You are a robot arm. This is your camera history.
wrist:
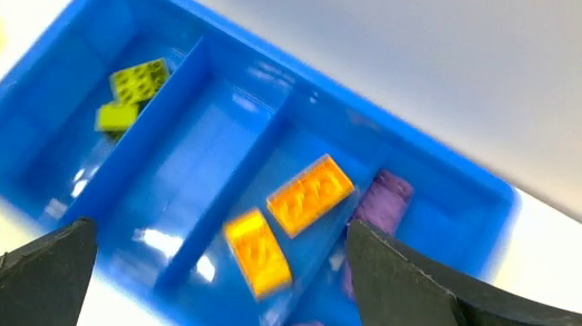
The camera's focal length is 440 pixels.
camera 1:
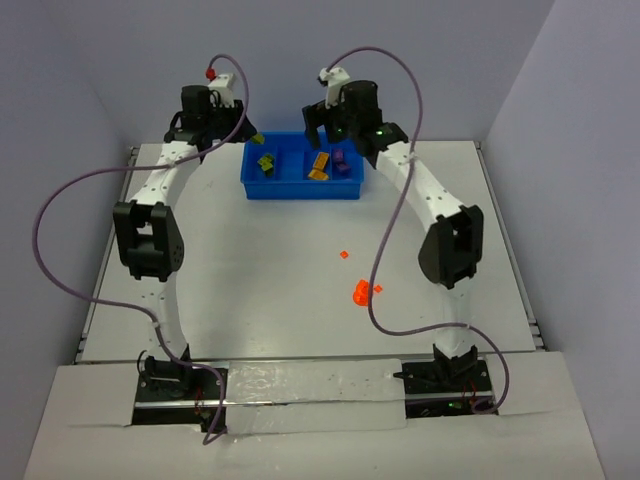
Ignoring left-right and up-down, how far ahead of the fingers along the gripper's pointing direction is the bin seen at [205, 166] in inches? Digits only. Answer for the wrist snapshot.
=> 6.5
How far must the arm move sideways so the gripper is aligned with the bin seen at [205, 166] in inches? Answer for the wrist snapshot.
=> 0.8 left
